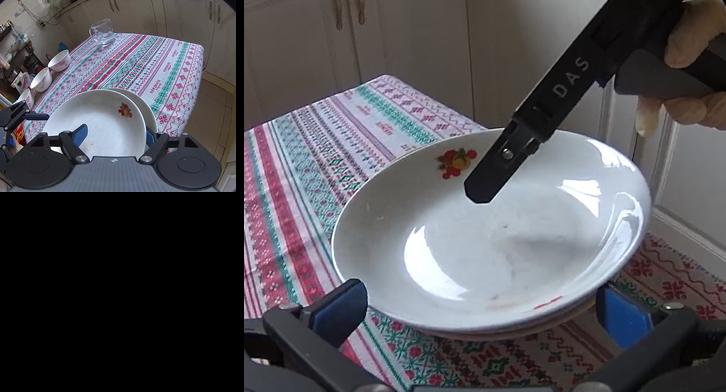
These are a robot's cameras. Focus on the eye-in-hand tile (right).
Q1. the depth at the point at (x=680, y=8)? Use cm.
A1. 15.9 centimetres.

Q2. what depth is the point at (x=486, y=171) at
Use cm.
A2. 19.6 centimetres.

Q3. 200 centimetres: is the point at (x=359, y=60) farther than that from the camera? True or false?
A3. False.

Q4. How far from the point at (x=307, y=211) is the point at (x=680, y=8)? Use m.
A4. 0.320 metres.

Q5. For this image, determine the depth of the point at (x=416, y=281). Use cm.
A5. 21.0 centimetres.

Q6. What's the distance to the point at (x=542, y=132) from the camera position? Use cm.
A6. 16.8 centimetres.

